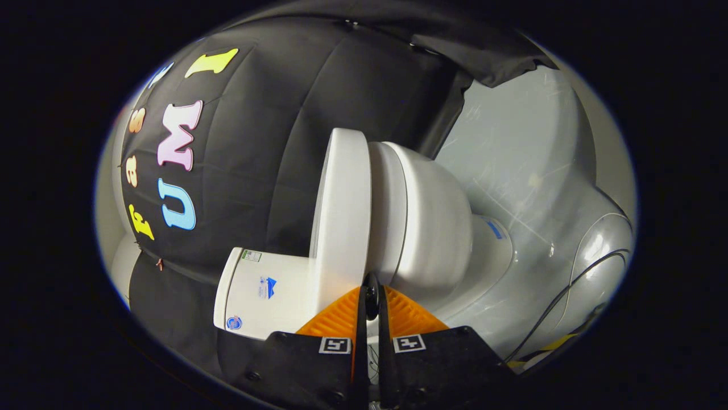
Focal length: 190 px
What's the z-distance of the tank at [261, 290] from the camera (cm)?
Approximately 37.3 cm.

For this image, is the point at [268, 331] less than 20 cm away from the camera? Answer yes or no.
No.

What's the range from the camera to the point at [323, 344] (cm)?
Approximately 6.2 cm.

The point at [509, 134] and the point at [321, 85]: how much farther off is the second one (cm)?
Approximately 8.4 cm.

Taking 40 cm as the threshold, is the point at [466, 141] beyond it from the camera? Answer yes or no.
Yes.

